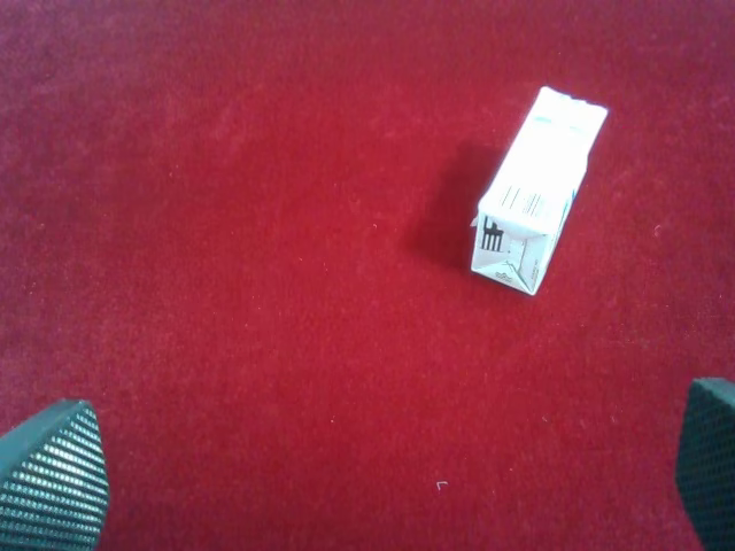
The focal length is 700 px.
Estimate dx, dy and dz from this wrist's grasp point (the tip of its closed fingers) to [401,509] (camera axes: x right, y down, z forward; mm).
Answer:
(11, 87, 230)

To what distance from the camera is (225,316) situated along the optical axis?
1.348 ft

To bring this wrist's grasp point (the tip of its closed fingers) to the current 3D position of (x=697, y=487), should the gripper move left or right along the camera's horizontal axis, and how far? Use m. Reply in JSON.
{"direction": "right", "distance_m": 0.049}

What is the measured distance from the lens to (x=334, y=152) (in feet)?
1.582

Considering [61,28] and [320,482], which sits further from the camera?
[61,28]

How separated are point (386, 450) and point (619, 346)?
14.6 cm

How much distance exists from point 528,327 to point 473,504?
0.108m

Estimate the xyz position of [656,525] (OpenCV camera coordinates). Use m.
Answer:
(0.140, 0.122, 0.347)

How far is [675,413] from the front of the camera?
14.89 inches

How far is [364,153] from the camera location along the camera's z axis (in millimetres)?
482

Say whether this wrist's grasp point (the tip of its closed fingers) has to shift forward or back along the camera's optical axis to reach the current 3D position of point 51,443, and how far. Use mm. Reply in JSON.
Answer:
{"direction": "back", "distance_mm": 19}

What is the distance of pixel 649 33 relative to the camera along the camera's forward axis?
55.2cm

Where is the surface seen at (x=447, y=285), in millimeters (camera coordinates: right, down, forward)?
(46, 5, 423)

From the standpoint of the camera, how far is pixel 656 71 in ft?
1.729

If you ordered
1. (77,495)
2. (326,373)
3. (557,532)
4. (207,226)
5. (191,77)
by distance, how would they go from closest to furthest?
(77,495)
(557,532)
(326,373)
(207,226)
(191,77)

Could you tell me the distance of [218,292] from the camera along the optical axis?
42.0 centimetres

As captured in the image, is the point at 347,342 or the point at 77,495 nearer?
the point at 77,495

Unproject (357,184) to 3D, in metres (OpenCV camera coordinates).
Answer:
(-0.009, -0.062, 0.467)

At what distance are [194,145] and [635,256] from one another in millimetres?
299

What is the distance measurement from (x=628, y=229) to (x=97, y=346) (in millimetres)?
329

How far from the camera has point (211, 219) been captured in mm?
450

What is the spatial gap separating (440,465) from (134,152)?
11.58 inches

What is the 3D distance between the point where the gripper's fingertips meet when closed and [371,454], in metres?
0.254

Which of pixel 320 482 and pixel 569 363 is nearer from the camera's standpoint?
pixel 320 482

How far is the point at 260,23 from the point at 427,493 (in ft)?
1.272

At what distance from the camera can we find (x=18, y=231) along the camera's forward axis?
1.460 ft

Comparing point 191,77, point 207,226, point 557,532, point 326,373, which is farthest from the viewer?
point 191,77
